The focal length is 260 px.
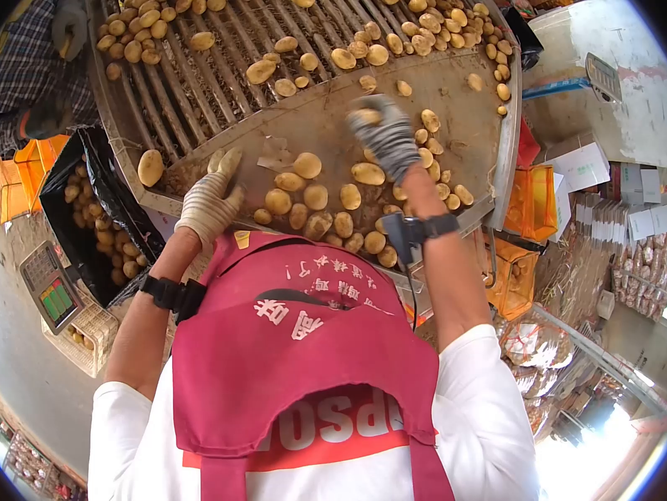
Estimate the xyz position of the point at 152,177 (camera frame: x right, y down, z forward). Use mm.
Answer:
(-284, -115, 317)

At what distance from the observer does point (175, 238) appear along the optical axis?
11.56 inches

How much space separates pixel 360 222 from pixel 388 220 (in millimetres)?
167

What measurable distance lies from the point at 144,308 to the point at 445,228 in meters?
0.39

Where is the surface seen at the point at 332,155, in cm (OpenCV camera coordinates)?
(0.0, -17.3, 44.3)

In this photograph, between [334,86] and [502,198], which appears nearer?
[334,86]

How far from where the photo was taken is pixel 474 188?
539mm

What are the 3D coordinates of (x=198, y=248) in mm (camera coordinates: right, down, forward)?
(-180, -2, 308)

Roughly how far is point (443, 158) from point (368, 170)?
8.05 inches

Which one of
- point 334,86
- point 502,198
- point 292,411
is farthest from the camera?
point 502,198

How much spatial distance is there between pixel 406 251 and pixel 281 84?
330 mm

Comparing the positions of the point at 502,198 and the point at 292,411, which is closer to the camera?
the point at 292,411

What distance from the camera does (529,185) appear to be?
0.73 meters

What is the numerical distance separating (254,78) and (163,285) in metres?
0.35

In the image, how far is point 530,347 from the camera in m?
1.05

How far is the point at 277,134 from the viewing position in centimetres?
39.9

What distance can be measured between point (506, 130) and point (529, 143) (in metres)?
0.44

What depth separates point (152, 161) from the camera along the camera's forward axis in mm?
298

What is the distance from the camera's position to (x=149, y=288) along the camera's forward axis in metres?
0.25

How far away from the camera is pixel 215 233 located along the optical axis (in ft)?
1.08

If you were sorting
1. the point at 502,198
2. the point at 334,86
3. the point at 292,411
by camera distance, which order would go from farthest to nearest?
the point at 502,198, the point at 334,86, the point at 292,411

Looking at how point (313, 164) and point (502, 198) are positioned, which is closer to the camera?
point (313, 164)

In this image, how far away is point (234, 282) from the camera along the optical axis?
291 millimetres
